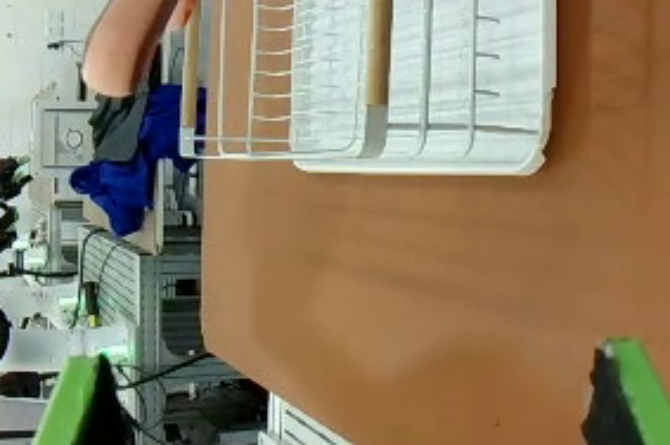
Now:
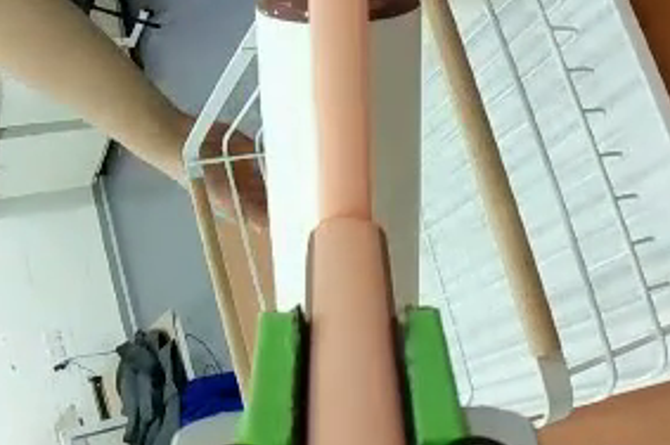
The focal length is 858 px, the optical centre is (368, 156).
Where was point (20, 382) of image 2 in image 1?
[12, 50]
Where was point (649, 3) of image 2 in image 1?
out of view
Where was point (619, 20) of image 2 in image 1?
out of view
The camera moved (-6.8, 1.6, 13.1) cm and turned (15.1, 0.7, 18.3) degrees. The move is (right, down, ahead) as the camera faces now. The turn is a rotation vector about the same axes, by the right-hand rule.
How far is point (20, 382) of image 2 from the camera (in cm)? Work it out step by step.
Match in image 1: (12, 50)
Lens distortion: too large to triangulate
Depth ≈ 493.5 cm
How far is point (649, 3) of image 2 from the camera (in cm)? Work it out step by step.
Match in image 1: out of view, so can't triangulate
Depth ≈ 45.6 cm
